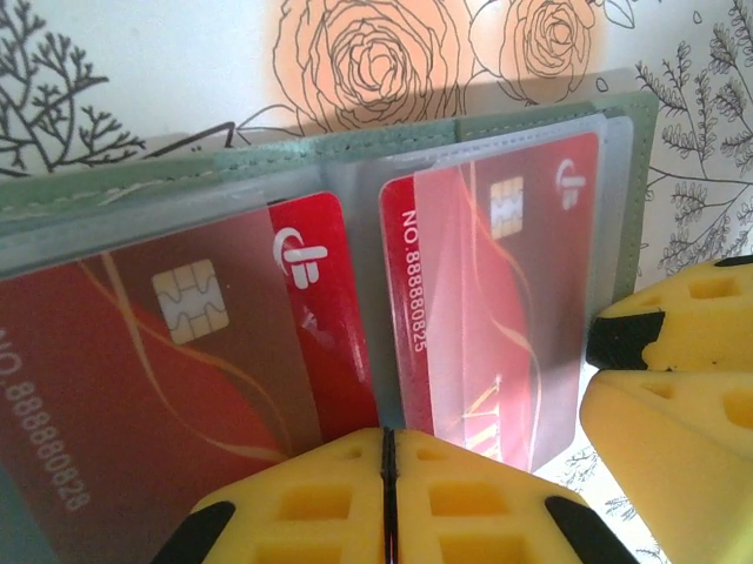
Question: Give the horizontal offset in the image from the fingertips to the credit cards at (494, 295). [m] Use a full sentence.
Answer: Laterally, the credit cards at (494, 295) lies away from the gripper tips by 0.021 metres to the right.

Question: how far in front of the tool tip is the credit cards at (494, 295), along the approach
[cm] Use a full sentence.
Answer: Depth-wise, along the approach, the credit cards at (494, 295) lies in front of the fingers by 1.3 centimetres.

